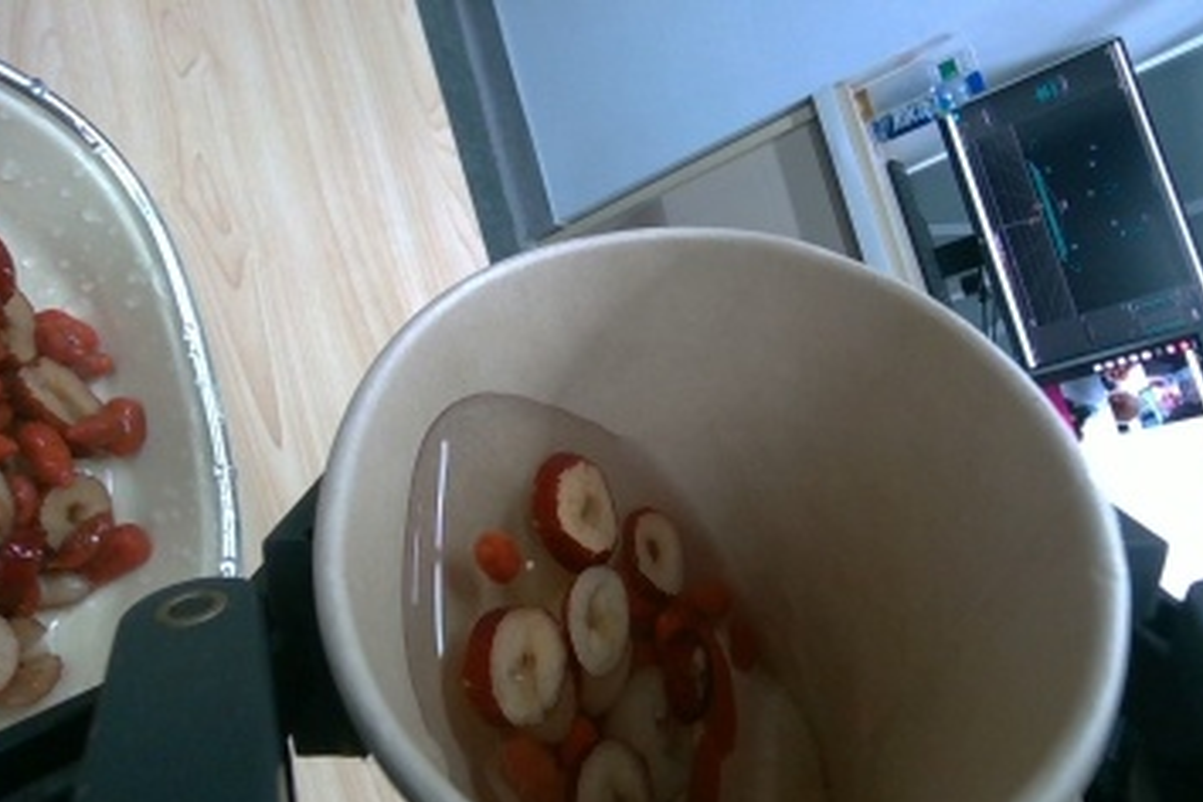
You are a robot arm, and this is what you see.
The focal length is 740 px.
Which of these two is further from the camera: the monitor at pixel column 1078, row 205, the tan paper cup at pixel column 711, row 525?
monitor
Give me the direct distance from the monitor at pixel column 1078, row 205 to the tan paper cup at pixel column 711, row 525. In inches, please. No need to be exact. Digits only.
68
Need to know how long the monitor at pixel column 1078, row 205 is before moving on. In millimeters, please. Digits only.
590
